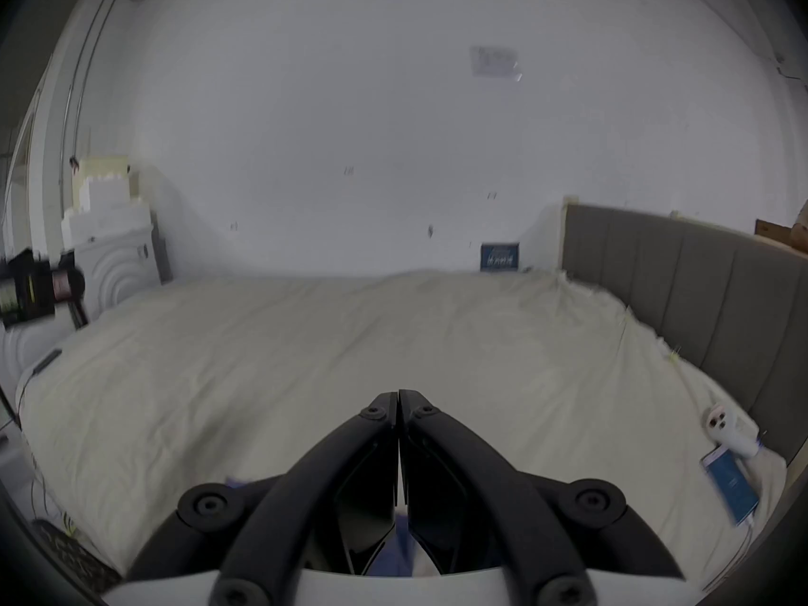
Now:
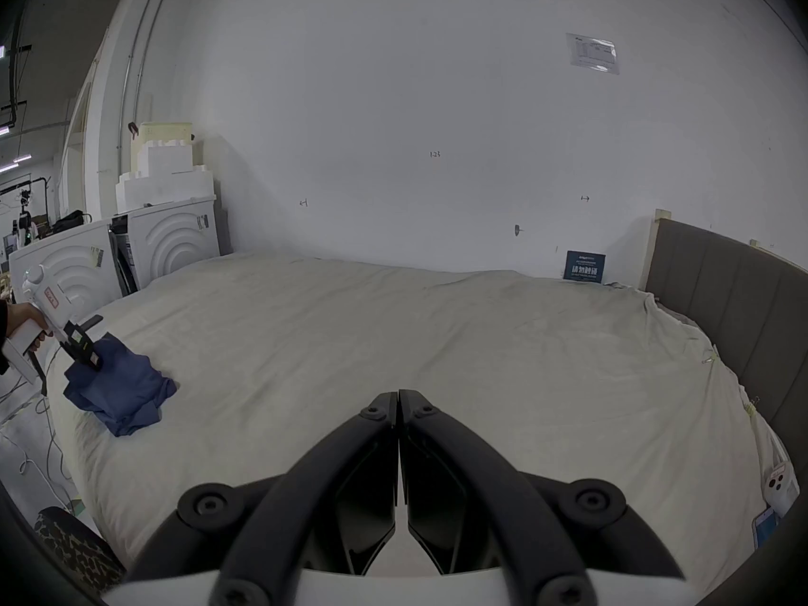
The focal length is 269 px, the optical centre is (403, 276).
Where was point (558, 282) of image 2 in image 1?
[473, 274]
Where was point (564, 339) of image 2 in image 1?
[470, 320]
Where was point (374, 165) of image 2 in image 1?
[295, 184]
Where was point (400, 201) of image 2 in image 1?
[321, 215]
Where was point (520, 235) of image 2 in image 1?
[433, 236]
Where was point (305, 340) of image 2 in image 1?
[240, 347]
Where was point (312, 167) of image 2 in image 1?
[239, 191]
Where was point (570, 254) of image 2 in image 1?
[484, 247]
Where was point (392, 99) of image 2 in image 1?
[308, 121]
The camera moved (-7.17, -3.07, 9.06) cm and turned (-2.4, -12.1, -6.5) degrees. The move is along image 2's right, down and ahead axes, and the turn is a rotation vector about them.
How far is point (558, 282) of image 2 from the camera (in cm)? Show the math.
In image 1: (473, 274)
Lens distortion: too large to triangulate
Depth by eye ≈ 89.1 cm
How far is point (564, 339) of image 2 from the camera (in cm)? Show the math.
In image 1: (470, 320)
Lens distortion: too large to triangulate
Depth by eye ≈ 54.2 cm
